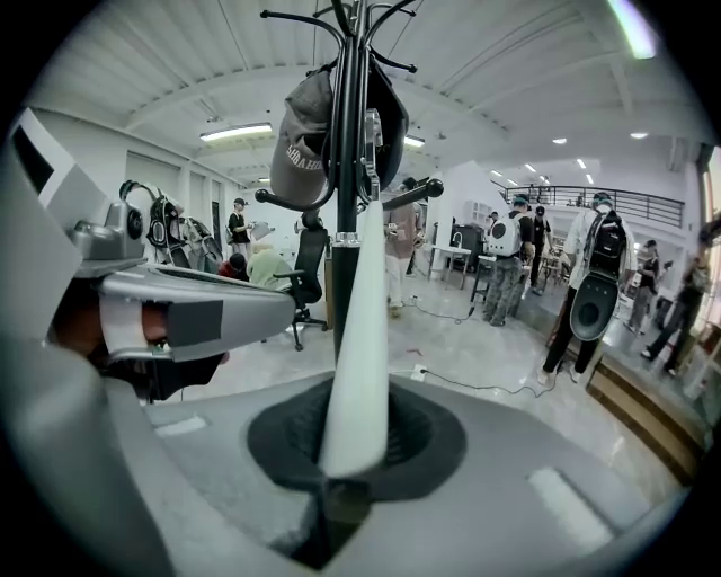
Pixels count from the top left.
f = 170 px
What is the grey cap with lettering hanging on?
A black coat rack
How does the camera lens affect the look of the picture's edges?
Fisheye distortion with dark corners
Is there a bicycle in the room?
No
In this picture, how far from the camera is the spot at pixel 480,283? Give it in feet. Digits only.
9.4
In this photo, does the stand at 348,225 lie less than 1 ft from the point the shot was taken from?
yes
